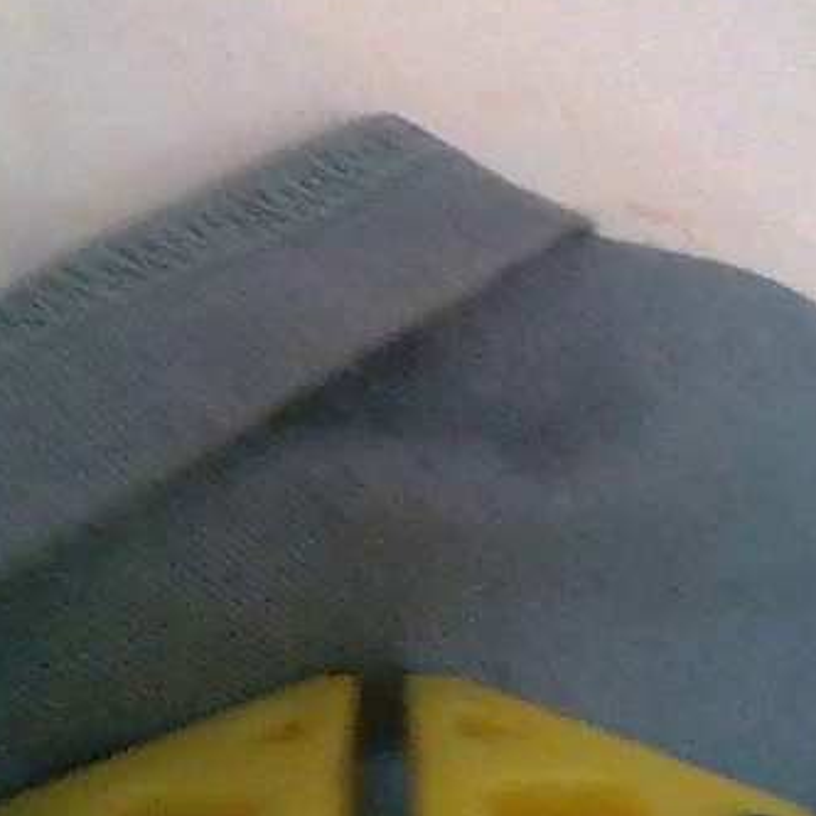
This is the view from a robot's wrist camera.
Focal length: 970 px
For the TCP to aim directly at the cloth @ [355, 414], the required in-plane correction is 0 inches left and 1 inch up.
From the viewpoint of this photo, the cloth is 4 inches away.
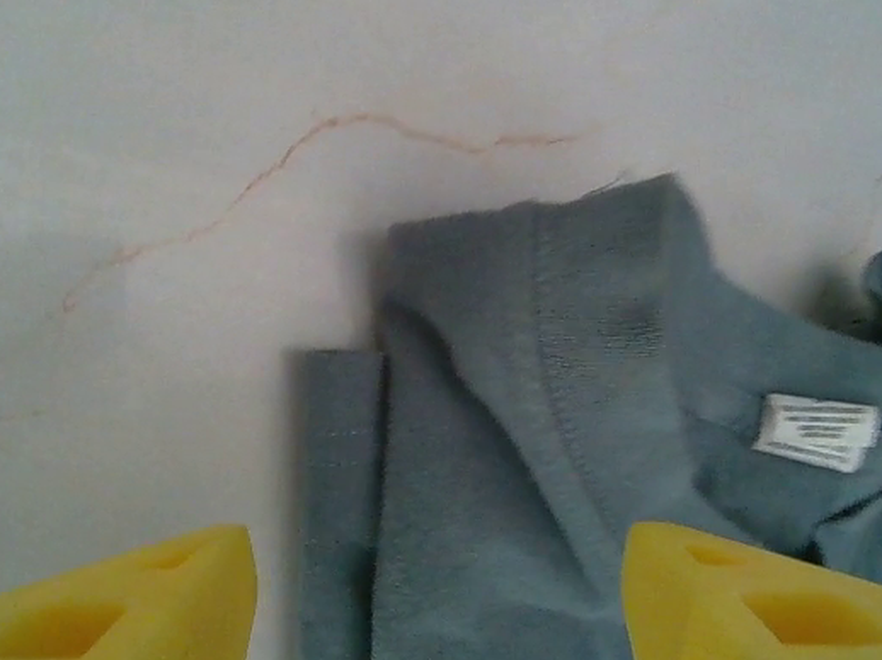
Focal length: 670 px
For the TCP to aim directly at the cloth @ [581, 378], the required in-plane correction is 1 inch right and 0 inches up.
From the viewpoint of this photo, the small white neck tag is 7 inches away.
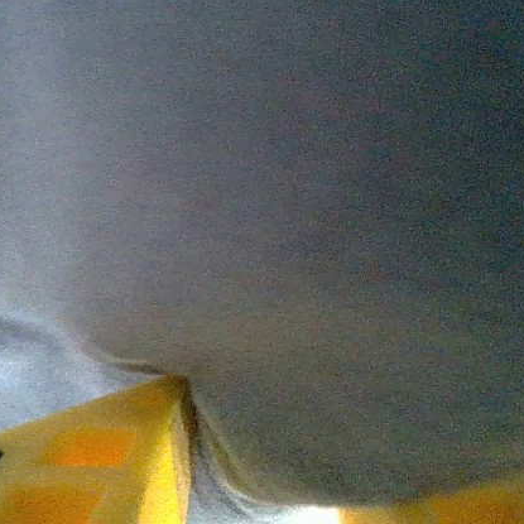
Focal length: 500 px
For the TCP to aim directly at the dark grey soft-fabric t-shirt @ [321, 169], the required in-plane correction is 0 inches right and 2 inches up.
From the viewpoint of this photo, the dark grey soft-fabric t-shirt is 3 inches away.
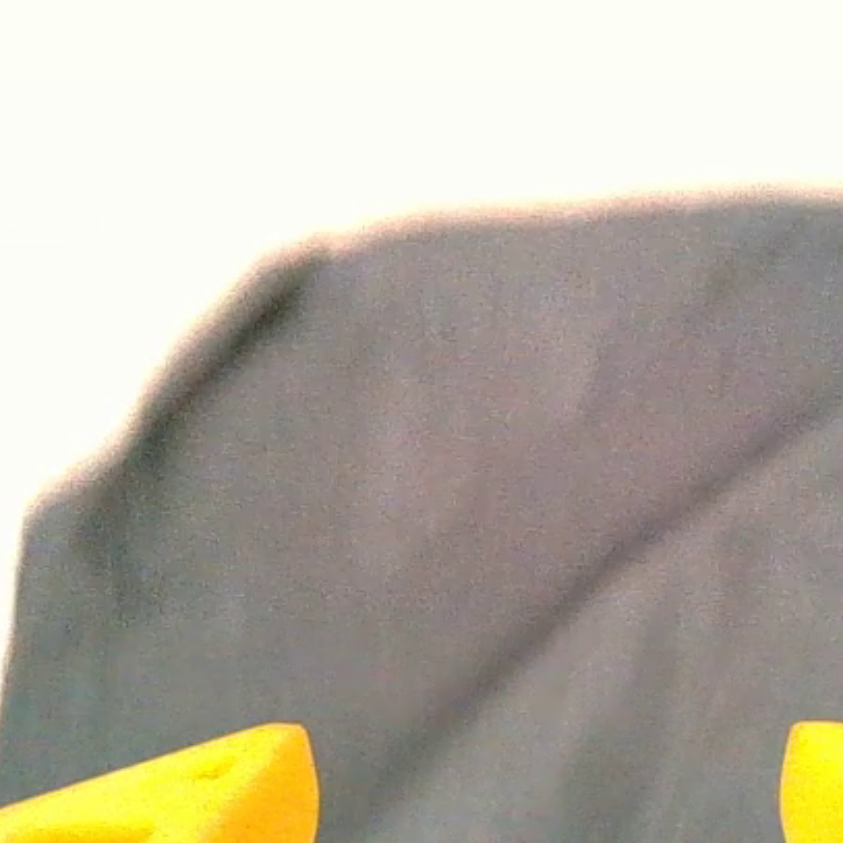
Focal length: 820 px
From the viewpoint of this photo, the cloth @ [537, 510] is 9 inches away.
